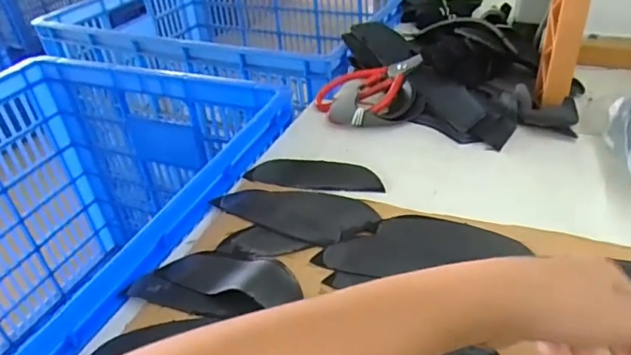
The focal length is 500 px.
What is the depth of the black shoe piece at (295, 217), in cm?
47.2
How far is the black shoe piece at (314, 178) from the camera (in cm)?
53.3
